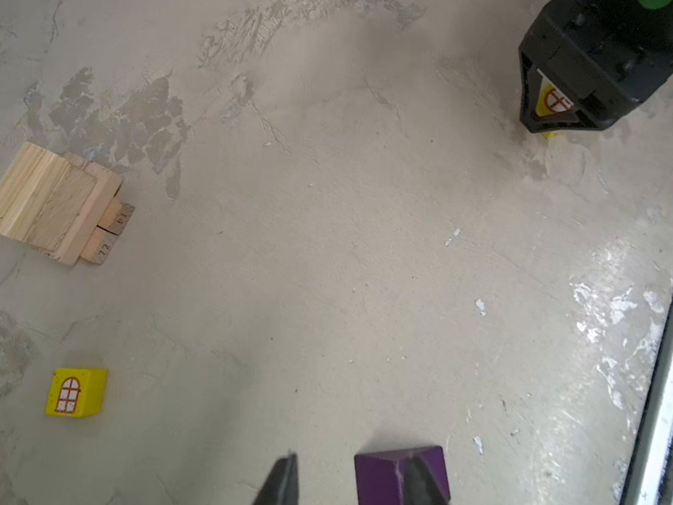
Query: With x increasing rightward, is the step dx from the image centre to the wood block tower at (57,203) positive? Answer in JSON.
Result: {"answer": "no"}
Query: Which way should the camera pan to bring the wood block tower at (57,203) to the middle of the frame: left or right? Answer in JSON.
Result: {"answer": "left"}
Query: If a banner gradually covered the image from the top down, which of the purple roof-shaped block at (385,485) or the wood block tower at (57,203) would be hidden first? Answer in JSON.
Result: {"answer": "the wood block tower"}
